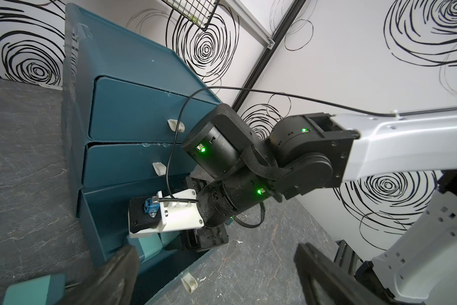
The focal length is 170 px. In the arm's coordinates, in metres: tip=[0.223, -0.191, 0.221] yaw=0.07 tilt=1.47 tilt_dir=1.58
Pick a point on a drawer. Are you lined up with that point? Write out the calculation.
Drawer: pixel (132, 110)
Spot straight below the gripper: below the picture
Gap right in the picture ≈ -0.096 m
Gap up in the picture ≈ 0.133 m
Picture right, in the arm's axes = (cos(yaw), sin(yaw)) = (cos(0.07), sin(0.07)) = (0.998, 0.070)
Picture up, in the arm's axes = (-sin(yaw), cos(yaw)) = (-0.070, 0.998)
Move = gap right · picture right + gap up · picture up = -0.096 · (0.998, 0.070) + 0.133 · (-0.070, 0.998) = (-0.105, 0.126) m
Target = tip + move = (0.223, -0.191) + (-0.105, 0.126) = (0.118, -0.065) m
Length of the move = √((-0.105)² + 0.126²) = 0.164 m
Lined up (within 0.02 m)? 0.164 ≥ 0.02, so no
